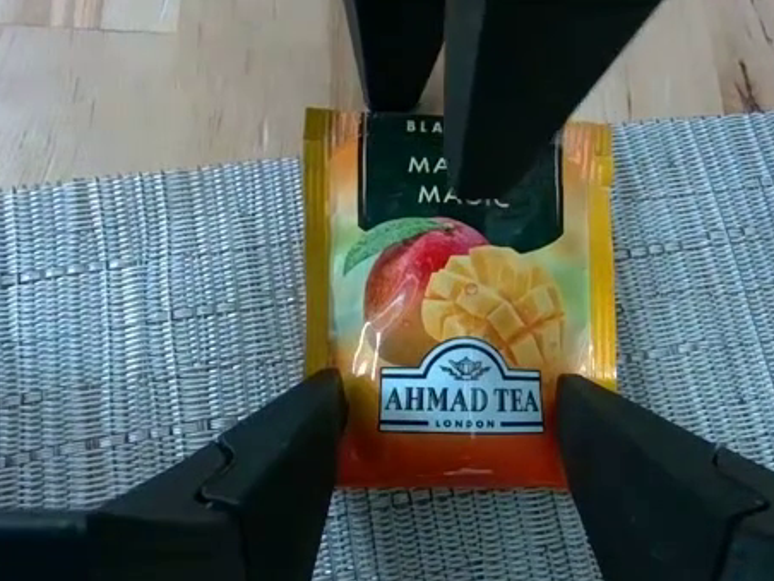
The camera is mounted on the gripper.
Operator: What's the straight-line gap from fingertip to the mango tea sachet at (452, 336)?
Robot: 1.4 centimetres
